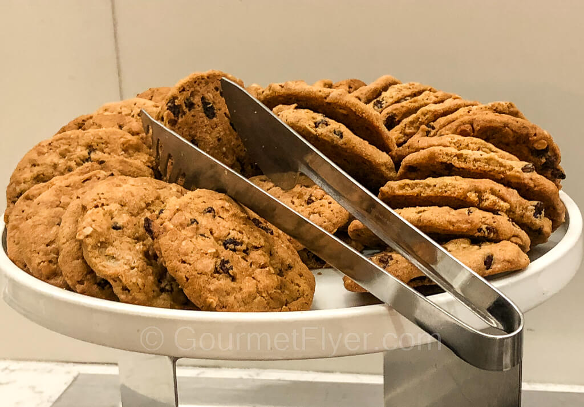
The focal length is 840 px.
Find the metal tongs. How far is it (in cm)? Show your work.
Location: (337, 253)
Edges: (142, 113), (521, 350)
Apparent span = √((521 - 142)² + (350 - 113)²) = 447 px
Physical span ≈ 19.1 cm
Distance = focal length × physical span / apparent span = 840 × 19.1 / 447 = 35.9 cm
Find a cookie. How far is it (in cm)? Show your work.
Location: (458, 249)
Edges: (343, 279), (523, 253)
Apparent span = √((523 - 343)² + (279 - 253)²) = 182 px
Physical span ≈ 8.1 cm
Distance = focal length × physical span / apparent span = 840 × 8.1 / 182 = 37.4 cm
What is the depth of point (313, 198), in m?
0.424
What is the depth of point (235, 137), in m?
0.436
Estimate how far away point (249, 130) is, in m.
0.419
